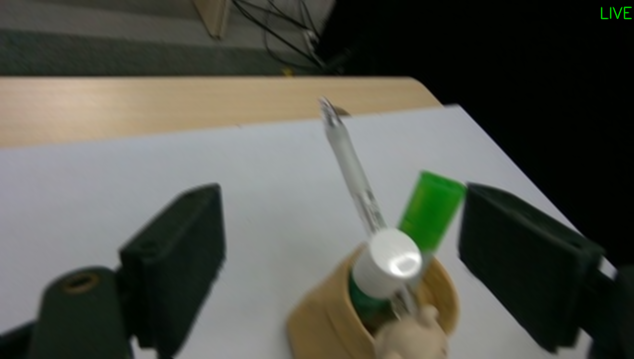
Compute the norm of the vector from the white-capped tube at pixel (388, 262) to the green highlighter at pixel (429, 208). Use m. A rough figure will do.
Approx. 0.04 m
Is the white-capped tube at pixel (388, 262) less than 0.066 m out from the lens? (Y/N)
N
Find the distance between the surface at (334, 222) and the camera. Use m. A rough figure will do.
Approx. 0.29 m
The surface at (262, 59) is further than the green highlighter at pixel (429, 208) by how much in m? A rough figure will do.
Approx. 1.50 m
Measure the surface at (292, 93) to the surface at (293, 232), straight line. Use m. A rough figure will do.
Approx. 0.22 m
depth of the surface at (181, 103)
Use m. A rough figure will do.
Approx. 0.33 m
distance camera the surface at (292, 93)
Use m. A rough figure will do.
Approx. 0.42 m
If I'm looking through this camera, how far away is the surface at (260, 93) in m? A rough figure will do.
Approx. 0.39 m
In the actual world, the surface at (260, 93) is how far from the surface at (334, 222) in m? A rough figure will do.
Approx. 0.19 m
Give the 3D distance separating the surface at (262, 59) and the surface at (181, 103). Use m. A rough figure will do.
Approx. 1.45 m
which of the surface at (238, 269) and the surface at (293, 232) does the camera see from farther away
The surface at (293, 232)
